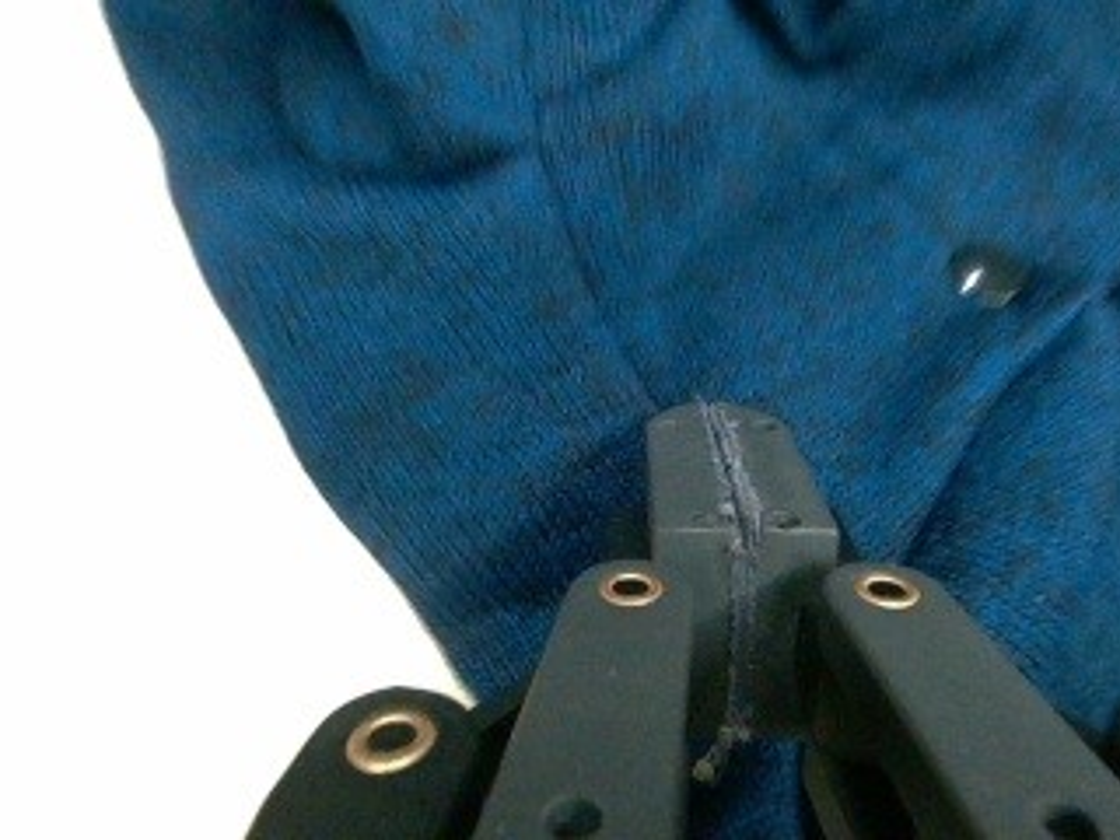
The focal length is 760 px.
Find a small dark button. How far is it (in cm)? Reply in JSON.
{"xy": [985, 271], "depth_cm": 13.1}
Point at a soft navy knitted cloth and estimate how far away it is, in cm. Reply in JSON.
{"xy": [558, 215], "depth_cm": 12.1}
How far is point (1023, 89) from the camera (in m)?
0.161
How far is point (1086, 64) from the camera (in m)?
0.163
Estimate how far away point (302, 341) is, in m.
0.103
